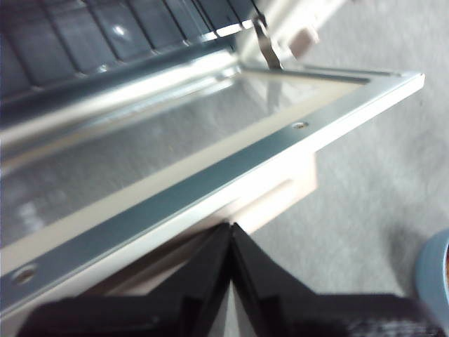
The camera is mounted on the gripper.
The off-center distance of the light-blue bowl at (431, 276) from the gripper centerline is 20.4 centimeters right.
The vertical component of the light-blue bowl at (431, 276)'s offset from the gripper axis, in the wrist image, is 14.7 centimeters down.
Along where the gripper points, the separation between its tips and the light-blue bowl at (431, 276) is 16.2 centimeters.
